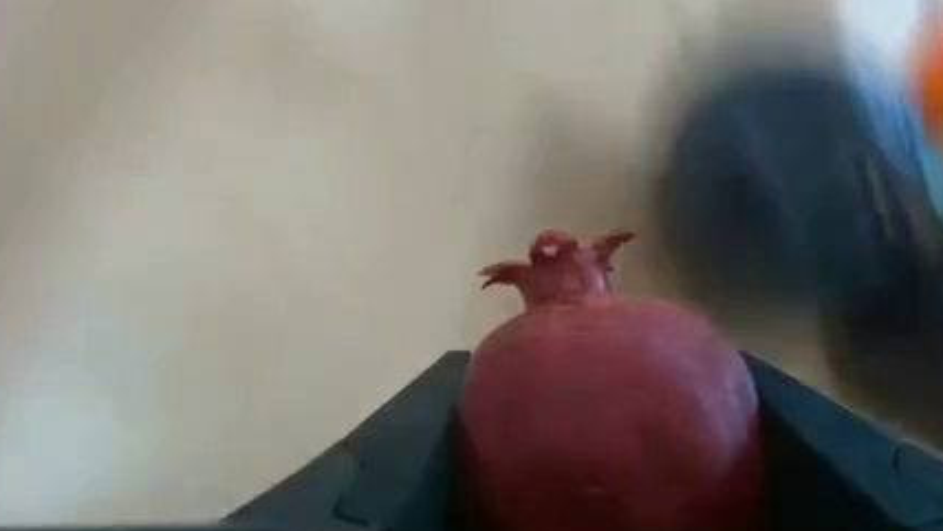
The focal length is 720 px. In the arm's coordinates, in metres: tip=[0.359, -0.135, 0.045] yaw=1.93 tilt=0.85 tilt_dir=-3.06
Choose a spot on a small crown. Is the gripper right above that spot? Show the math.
Small crown: at (560, 274)
Going straight down, the gripper lands at: (606, 385)
Offset right in the picture ≈ -0.014 m
Offset up in the picture ≈ 0.009 m
Picture right, in the arm's axes = (cos(yaw), sin(yaw)) = (cos(1.93), sin(1.93)) = (-0.352, 0.936)
Picture up, in the arm's axes = (-sin(yaw), cos(yaw)) = (-0.936, -0.352)
Move = offset right × picture right + offset up × picture up = -0.014 × (-0.352, 0.936) + 0.009 × (-0.936, -0.352) = (-0.003, -0.016) m
New position = tip + move = (0.359, -0.135) + (-0.003, -0.016) = (0.356, -0.151) m
Length of the move = √((-0.003)² + (-0.016)²) = 0.016 m
Lined up (within 0.02 m)? 0.016 < 0.02, so yes
